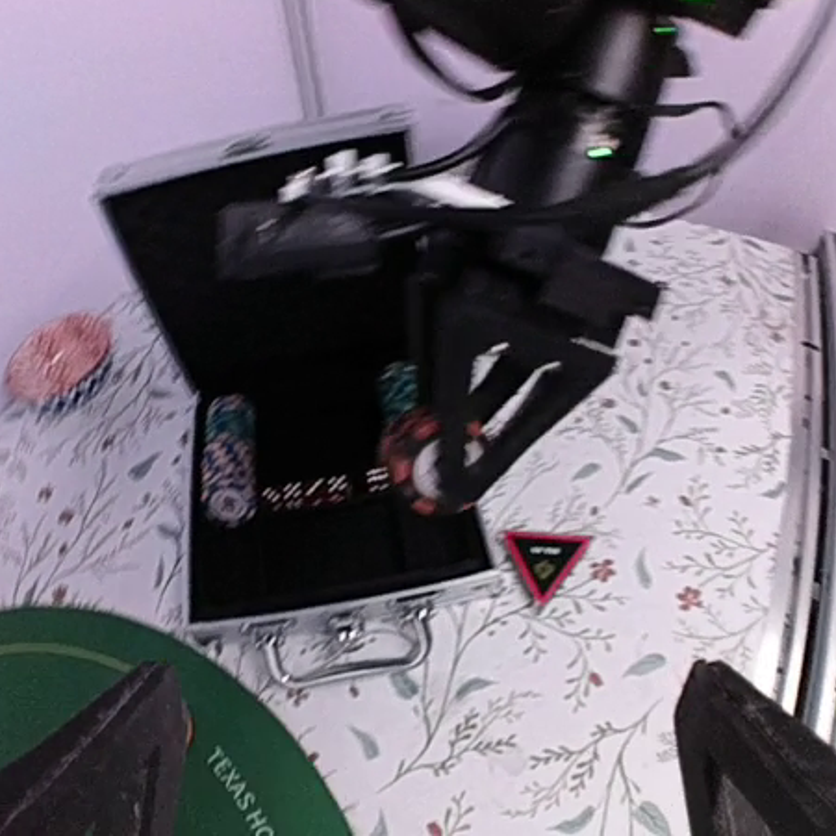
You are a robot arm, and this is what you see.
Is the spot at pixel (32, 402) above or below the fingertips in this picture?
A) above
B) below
A
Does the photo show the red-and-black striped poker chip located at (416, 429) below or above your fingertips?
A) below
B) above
B
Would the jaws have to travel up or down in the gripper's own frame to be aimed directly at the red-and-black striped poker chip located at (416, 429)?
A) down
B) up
A
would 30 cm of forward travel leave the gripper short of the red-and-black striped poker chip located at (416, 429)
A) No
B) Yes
A
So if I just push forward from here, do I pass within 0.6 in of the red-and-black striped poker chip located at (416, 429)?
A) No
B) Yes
A
